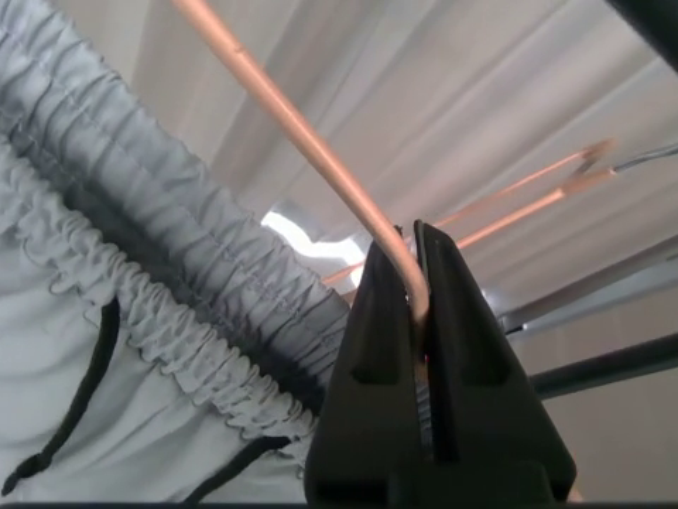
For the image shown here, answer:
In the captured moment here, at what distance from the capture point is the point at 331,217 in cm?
122.4

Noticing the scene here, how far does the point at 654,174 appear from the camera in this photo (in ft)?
3.537

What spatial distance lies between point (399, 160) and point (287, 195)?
30.3cm

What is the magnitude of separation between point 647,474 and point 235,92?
122.5 centimetres

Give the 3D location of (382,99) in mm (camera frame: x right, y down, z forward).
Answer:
(84, -303, 890)

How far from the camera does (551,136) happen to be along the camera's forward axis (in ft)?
3.123

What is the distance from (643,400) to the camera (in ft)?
3.450

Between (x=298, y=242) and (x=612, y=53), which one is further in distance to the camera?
(x=298, y=242)

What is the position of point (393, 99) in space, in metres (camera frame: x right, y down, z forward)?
(0.106, -0.304, 0.889)

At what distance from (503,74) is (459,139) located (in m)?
0.169

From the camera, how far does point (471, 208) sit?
1.104 m

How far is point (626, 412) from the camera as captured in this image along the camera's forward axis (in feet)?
3.525

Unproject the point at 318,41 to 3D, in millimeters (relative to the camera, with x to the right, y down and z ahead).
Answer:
(-35, -367, 788)

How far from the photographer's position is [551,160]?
101.3cm

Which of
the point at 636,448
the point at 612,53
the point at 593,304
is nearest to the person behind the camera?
the point at 612,53

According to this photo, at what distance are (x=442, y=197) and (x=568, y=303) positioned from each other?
0.560 meters

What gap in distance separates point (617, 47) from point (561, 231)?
2.010 ft

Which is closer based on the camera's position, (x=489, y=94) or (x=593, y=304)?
(x=489, y=94)

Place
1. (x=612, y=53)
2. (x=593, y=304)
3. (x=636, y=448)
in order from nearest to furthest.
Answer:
1. (x=612, y=53)
2. (x=636, y=448)
3. (x=593, y=304)

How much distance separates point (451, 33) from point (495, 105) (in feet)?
0.613

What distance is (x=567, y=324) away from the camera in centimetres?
128.1

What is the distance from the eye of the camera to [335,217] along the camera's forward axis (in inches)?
48.10

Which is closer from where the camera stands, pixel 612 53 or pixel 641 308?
pixel 612 53
